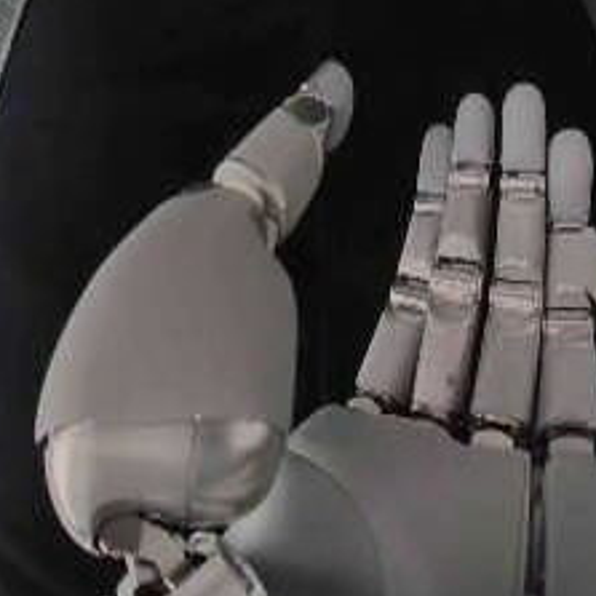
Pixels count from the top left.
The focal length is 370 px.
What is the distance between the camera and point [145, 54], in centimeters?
82.5 centimeters
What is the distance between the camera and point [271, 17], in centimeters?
71.2 centimeters
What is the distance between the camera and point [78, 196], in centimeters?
82.5 centimeters
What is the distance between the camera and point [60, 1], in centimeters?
102.9 centimeters
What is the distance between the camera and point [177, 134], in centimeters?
74.0 centimeters
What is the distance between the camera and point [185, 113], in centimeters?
74.9 centimeters
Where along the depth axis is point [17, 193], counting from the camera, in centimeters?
91.5 centimeters
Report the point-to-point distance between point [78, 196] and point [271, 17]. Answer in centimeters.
59.7 centimeters
